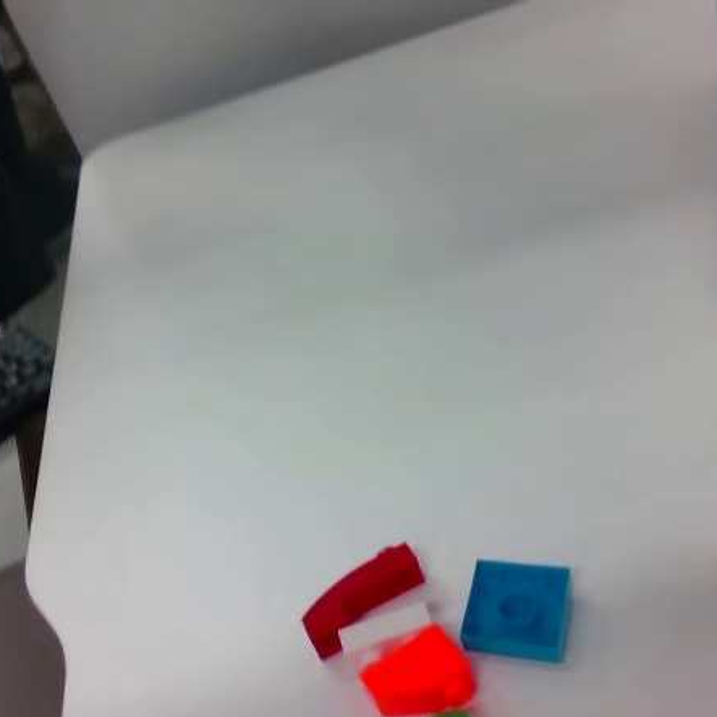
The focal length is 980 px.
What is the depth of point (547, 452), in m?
0.381
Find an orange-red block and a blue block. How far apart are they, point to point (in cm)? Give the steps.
Orange-red block: at (424, 678), depth ≈ 31.3 cm
Blue block: at (518, 610), depth ≈ 32.5 cm
Offset in the image plane ≈ 3.8 cm
Depth offset = 32.5 - 31.3 = 1.2 cm
Straight-line distance = √(offset in the image plane² + depth offset²) = √(3.8² + 1.2²) = 4.0 cm
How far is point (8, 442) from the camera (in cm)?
82.8
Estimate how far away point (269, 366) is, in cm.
47.1
